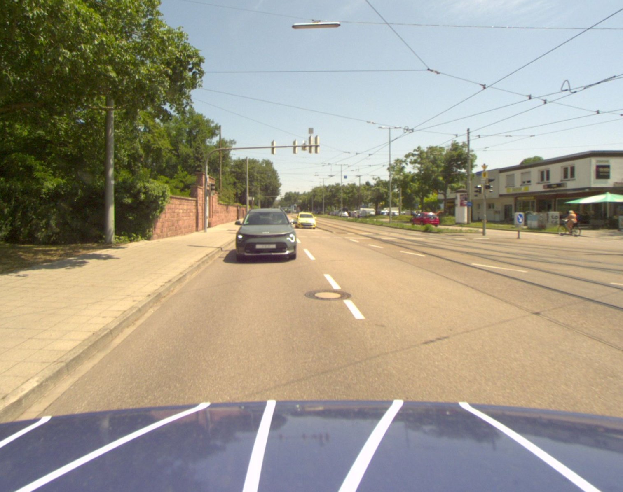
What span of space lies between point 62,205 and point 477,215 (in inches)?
2256

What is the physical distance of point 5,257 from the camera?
9988mm

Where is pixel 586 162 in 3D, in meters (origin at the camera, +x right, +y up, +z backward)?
(24.71, 7.78, -36.64)

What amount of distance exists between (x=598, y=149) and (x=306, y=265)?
37.0 metres

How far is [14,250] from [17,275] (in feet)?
17.6

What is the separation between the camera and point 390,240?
20915mm

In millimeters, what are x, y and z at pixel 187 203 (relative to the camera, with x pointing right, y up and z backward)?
(-7129, 2430, -20442)

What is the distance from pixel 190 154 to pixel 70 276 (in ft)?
195

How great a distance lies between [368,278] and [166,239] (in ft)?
37.0

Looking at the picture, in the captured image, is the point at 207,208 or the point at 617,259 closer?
the point at 617,259

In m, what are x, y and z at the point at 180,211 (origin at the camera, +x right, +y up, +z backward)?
(-7.00, 1.85, -18.98)

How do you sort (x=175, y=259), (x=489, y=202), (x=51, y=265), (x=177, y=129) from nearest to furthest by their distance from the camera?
(x=51, y=265) → (x=175, y=259) → (x=489, y=202) → (x=177, y=129)

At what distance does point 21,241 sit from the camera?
12.4m

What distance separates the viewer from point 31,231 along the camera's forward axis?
41.2 feet

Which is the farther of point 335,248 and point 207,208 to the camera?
point 207,208

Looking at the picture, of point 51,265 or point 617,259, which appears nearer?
point 51,265

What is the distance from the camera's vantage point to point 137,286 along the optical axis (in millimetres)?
7343

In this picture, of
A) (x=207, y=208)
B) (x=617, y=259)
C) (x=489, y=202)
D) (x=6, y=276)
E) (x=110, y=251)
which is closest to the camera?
(x=6, y=276)

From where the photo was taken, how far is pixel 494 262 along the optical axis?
12.6m

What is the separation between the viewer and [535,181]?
43538 millimetres

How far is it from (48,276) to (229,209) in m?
31.3

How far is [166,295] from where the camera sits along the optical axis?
22.5ft

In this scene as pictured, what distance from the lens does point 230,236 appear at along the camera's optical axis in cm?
2180
